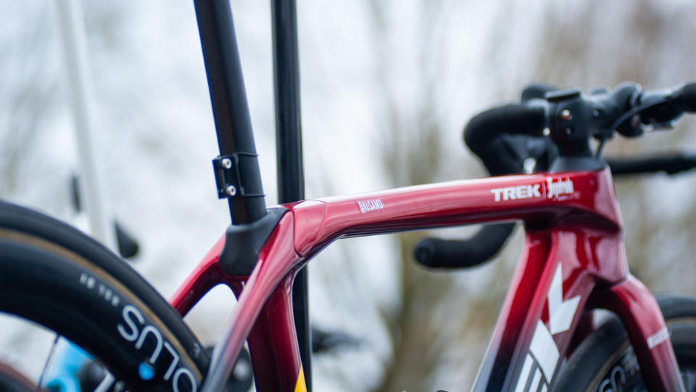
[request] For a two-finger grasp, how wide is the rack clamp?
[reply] Approx. 1.9 in.
